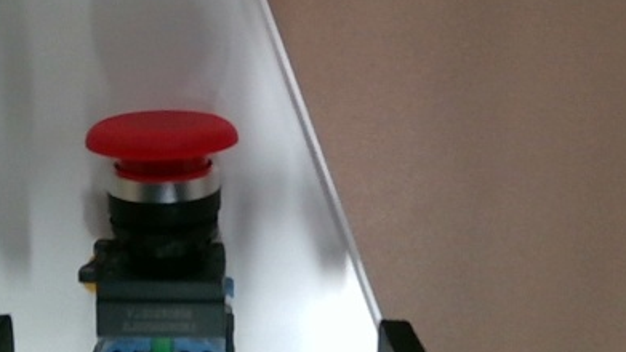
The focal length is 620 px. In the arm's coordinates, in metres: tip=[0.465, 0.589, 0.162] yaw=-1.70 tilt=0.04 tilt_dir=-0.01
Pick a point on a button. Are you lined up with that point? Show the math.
Button: pixel (159, 260)
Spot straight below the gripper: (201, 335)
Offset right in the image ≈ -0.011 m
Offset up in the image ≈ 0.022 m
Image right, in the arm's axes = (cos(yaw), sin(yaw)) = (cos(-1.70), sin(-1.70)) = (-0.129, -0.992)
Image up, in the arm's axes = (-sin(yaw), cos(yaw)) = (0.992, -0.129)
Move = offset right * image right + offset up * image up = -0.011 * (-0.129, -0.992) + 0.022 * (0.992, -0.129) = (0.023, 0.008) m
Goal = tip + move = (0.465, 0.589) + (0.023, 0.008) = (0.488, 0.597) m
Distance to move = sqrt(0.023^2 + 0.008^2) = 0.024 m
Lined up (within 0.02 m)? 0.024 >= 0.02, so no
